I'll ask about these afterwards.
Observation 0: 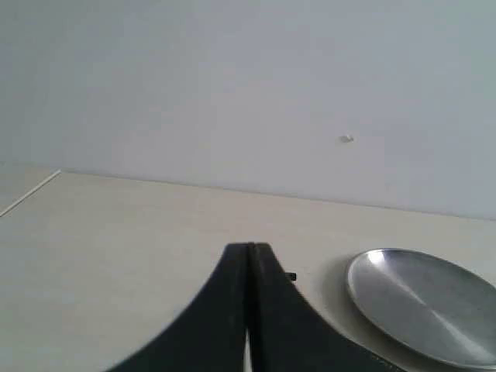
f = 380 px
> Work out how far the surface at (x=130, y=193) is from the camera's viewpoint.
Looks like 26.2 inches.
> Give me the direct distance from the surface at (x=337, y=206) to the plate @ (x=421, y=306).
Looks like 10.1 inches.
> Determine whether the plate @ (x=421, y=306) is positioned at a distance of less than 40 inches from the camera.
yep
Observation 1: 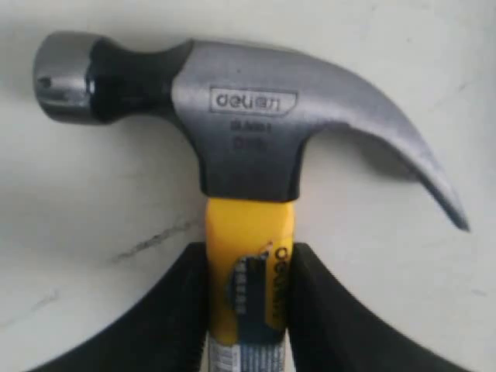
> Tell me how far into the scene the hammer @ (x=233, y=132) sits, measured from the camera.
The depth is 3.2 inches.
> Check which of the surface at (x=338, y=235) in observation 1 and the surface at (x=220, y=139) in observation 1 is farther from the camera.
I think the surface at (x=338, y=235) in observation 1.
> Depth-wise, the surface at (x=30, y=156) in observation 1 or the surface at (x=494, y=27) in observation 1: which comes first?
The surface at (x=494, y=27) in observation 1.
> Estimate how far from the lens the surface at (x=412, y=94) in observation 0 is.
24.2 inches from the camera.
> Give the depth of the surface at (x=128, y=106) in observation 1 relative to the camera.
3.4 inches, roughly.
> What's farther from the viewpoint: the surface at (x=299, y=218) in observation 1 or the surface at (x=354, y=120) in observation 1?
Probably the surface at (x=299, y=218) in observation 1.
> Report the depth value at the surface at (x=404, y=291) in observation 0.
Around 18.9 inches.
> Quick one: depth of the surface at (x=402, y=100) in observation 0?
I'd say 24.4 inches.
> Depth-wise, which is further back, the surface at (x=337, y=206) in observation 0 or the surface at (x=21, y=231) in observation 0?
The surface at (x=337, y=206) in observation 0 is more distant.
